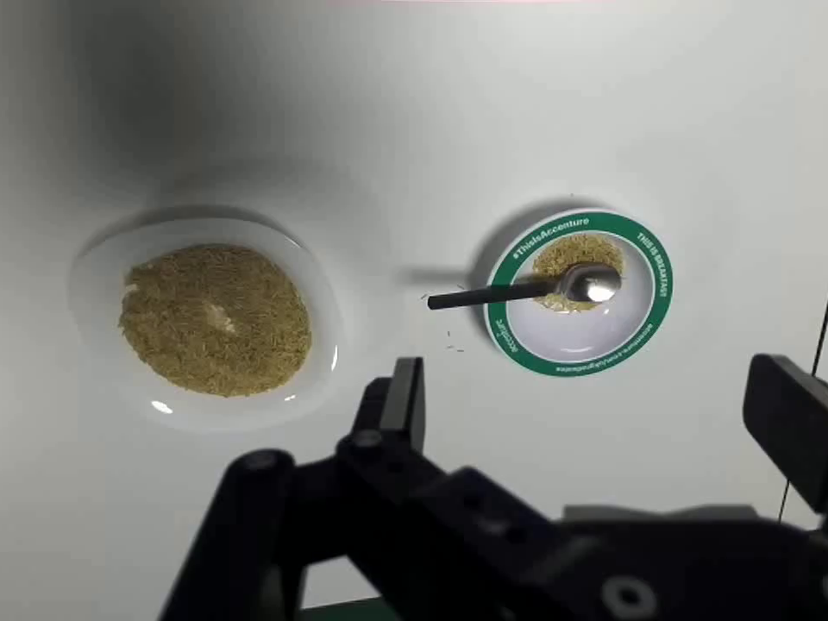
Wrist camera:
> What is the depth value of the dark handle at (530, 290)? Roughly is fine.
approx. 50 cm
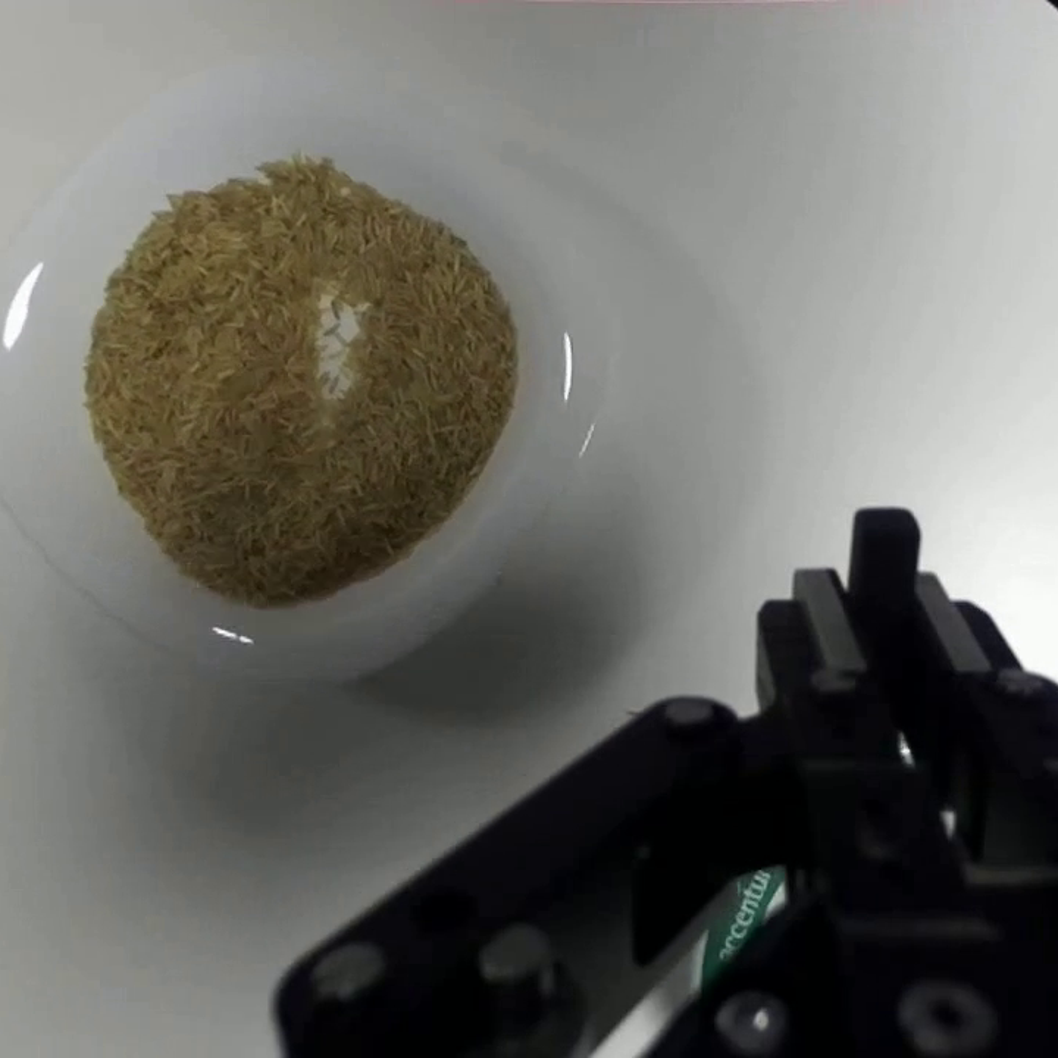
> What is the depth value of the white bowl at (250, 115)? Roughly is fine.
approx. 38 cm
